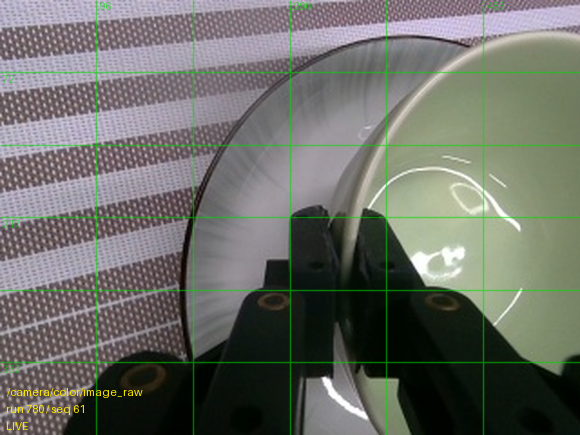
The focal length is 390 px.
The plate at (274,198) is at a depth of 16.9cm.
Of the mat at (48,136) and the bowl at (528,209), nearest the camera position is the mat.
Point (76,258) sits 13.7cm from the camera.
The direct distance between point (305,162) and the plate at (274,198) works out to 2.3cm.
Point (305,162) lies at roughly 17.7cm from the camera.
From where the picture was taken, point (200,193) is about 15.7cm away.
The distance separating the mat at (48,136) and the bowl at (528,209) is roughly 19.8cm.
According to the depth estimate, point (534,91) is 13.2cm from the camera.
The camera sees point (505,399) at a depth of 4.9cm.
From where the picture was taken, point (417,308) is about 6.8cm away.
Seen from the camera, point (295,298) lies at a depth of 7.2cm.
